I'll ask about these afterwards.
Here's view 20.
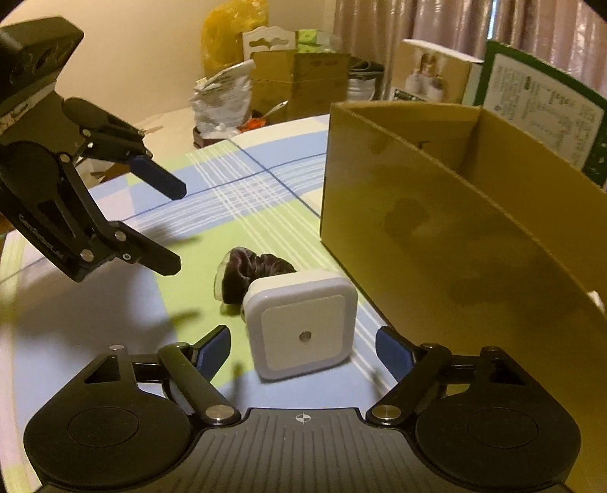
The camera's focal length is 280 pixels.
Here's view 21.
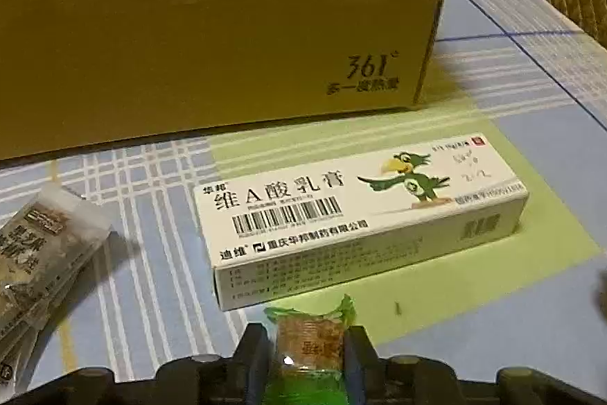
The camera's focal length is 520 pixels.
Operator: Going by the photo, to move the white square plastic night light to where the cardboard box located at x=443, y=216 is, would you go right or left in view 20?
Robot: right
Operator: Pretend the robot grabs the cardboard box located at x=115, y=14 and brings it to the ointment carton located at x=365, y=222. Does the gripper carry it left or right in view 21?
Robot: right
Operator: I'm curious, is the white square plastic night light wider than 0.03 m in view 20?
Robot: Yes.
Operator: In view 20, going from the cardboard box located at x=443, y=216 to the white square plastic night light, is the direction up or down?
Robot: down
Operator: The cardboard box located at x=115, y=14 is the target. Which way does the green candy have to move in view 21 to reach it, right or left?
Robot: left
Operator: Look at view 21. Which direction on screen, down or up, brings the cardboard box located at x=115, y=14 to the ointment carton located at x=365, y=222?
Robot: down
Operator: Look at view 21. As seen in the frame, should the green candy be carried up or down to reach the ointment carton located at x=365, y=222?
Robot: up
